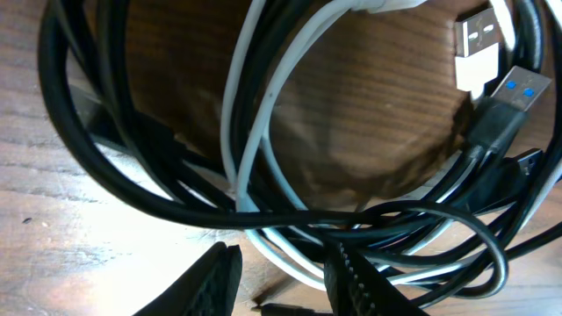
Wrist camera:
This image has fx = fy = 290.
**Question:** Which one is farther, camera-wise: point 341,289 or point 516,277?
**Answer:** Point 516,277, by depth.

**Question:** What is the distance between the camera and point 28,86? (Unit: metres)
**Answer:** Somewhere near 0.074 m.

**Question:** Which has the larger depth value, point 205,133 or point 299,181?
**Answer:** That would be point 299,181.

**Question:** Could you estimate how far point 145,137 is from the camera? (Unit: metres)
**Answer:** Looks like 0.076 m.

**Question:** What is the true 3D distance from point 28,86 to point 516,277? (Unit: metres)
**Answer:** Roughly 0.309 m in a straight line.

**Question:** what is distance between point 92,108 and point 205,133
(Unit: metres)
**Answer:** Around 0.031 m.

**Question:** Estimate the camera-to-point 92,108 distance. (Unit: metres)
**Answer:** 0.076 m from the camera.

